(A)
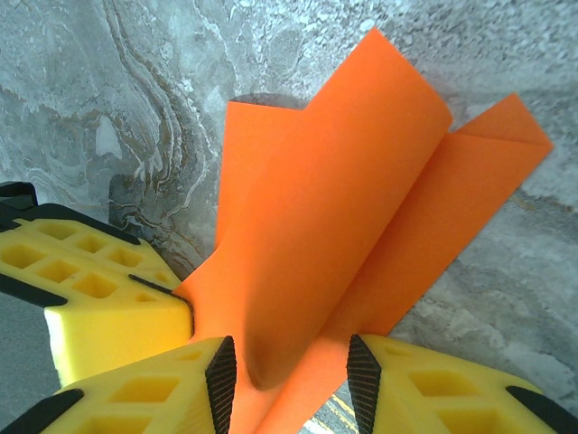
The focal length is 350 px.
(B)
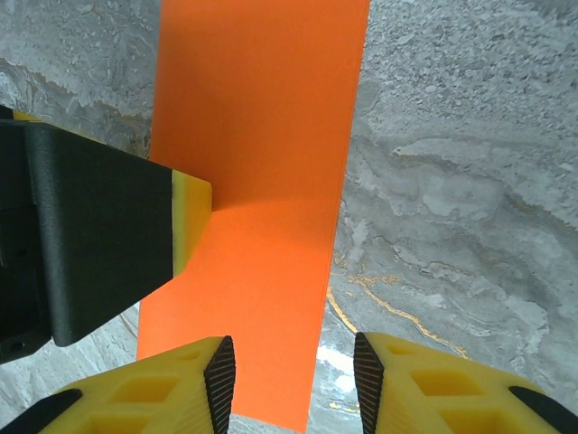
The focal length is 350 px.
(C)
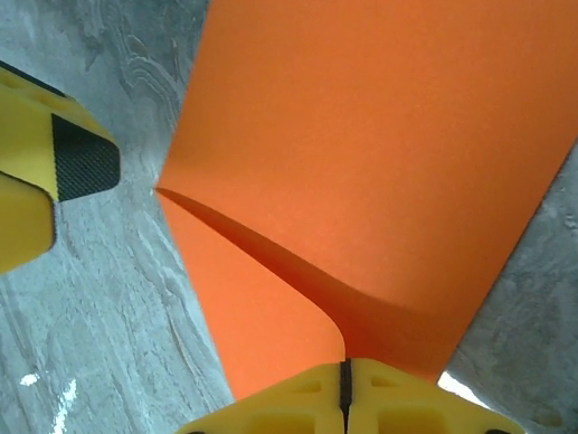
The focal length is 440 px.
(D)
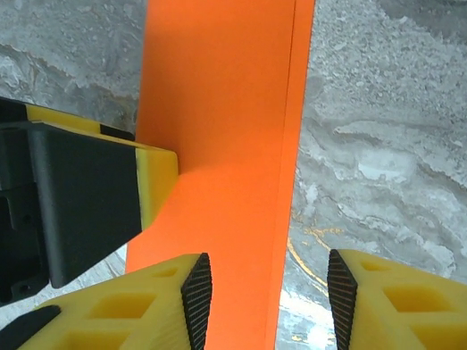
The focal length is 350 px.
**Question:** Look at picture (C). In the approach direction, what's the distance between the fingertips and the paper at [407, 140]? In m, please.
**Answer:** About 0.033 m along the axis.

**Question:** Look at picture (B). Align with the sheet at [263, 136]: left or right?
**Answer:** Left, judging by the image.

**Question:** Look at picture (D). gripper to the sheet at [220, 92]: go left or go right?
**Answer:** The answer is left.

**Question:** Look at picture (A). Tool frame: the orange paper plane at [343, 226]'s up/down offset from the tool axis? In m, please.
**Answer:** You need 0.033 m up.

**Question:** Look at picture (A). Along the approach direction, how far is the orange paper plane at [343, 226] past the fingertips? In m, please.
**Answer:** Estimated 0.008 m.

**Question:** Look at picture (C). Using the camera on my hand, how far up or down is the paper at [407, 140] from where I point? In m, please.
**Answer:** Move 0.044 m up.

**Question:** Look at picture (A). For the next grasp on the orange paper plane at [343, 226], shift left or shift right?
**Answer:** Should be right.

